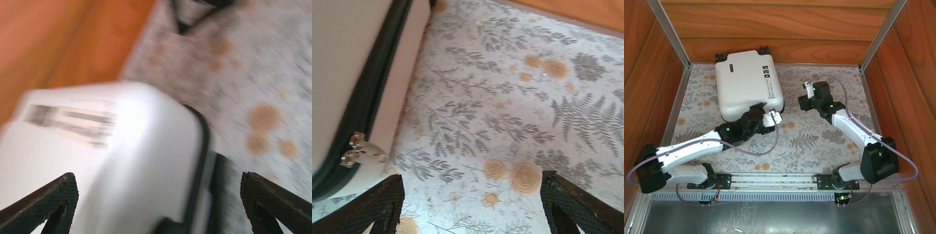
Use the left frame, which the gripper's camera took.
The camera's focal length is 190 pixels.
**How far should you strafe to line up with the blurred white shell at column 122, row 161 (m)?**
Something like 0.03 m left.

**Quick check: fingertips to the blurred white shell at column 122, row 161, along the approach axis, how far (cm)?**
4 cm.

